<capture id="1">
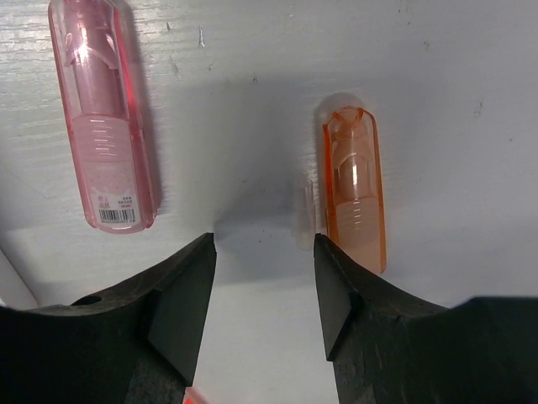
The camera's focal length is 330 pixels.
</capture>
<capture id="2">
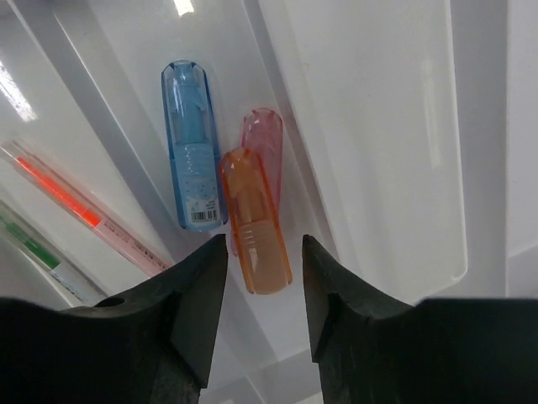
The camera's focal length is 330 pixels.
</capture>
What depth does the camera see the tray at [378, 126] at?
7.4 inches

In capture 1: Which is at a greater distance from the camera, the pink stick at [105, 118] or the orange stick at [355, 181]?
the orange stick

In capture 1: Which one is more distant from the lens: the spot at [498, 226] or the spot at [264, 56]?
the spot at [498, 226]

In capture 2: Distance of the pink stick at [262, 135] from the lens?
6.5 inches

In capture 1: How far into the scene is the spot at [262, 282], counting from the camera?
6.8 inches

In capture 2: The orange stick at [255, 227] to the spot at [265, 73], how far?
3.0 inches

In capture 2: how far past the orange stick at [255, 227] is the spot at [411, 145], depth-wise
1.1 inches

